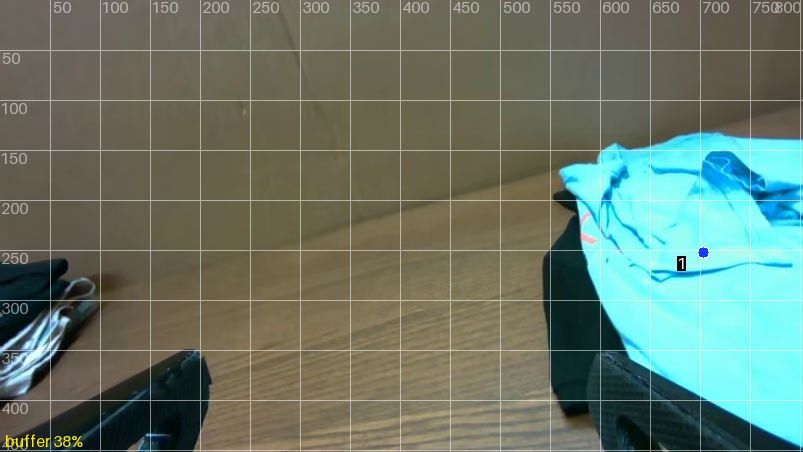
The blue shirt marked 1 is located 35 centimetres from the end effector's fingertips.
